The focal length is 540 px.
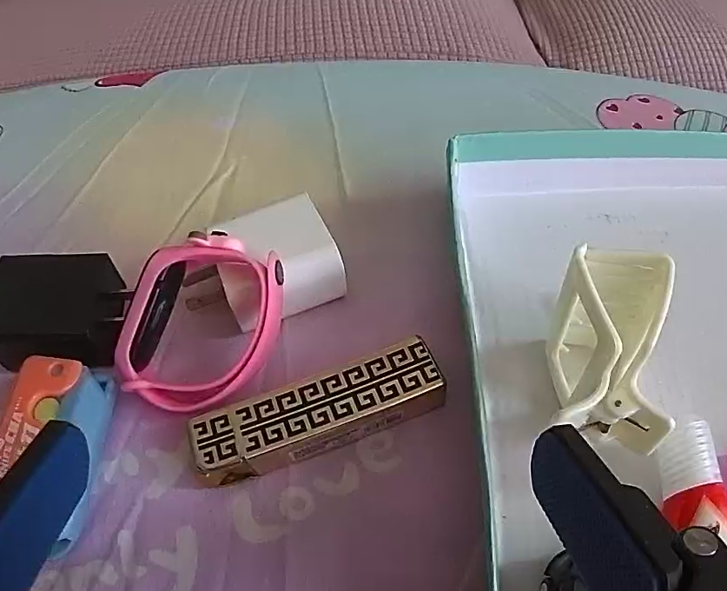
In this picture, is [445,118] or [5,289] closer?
[5,289]

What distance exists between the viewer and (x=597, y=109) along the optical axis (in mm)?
265

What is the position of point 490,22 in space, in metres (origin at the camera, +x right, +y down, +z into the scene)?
(0.108, -0.219, 0.387)

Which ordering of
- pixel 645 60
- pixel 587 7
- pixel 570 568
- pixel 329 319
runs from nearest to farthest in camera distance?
pixel 570 568, pixel 329 319, pixel 645 60, pixel 587 7

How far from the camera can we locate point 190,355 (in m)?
0.186

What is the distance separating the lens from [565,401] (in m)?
0.160

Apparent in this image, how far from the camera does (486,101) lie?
27.3 centimetres

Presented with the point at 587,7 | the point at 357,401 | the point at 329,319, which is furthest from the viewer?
the point at 587,7

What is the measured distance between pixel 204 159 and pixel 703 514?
25.4cm

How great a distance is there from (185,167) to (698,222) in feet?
0.801

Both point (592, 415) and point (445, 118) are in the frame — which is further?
point (445, 118)

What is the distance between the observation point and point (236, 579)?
138mm

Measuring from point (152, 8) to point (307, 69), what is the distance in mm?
225

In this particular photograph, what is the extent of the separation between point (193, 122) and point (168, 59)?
138mm

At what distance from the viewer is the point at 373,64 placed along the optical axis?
30.8cm

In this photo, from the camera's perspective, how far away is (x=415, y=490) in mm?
154

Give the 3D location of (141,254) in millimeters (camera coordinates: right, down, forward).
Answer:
(-95, -17, 216)

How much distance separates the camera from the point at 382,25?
0.371 meters

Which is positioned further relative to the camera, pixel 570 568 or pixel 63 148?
pixel 63 148

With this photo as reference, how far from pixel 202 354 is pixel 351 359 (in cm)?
5.4

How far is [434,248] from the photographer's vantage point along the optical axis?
0.692ft

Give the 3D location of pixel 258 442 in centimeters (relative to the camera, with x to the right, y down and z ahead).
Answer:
(-3.0, 4.4, 15.2)

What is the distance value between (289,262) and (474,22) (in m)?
0.309
